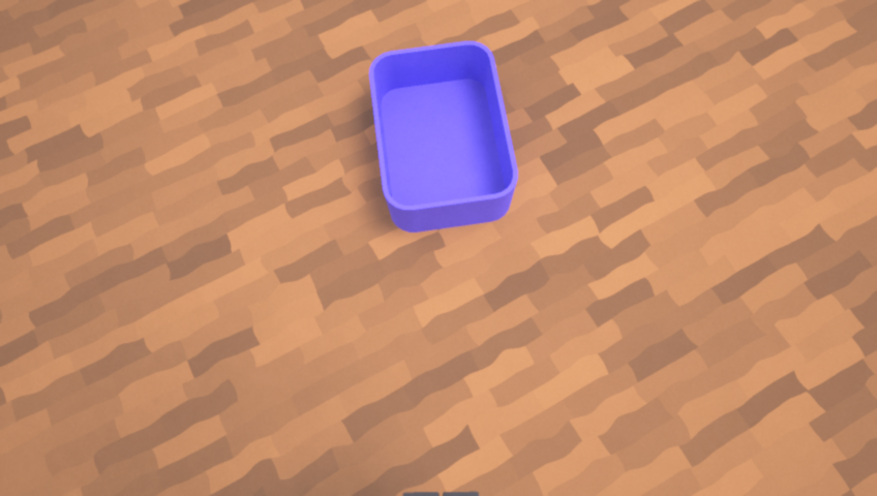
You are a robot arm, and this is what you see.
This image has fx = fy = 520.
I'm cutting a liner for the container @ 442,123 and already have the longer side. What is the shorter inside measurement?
0.047 m
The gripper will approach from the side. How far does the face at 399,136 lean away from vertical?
90 deg
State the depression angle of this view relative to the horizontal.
72 deg
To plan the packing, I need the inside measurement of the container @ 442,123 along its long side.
0.067 m
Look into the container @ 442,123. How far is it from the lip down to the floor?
0.023 m
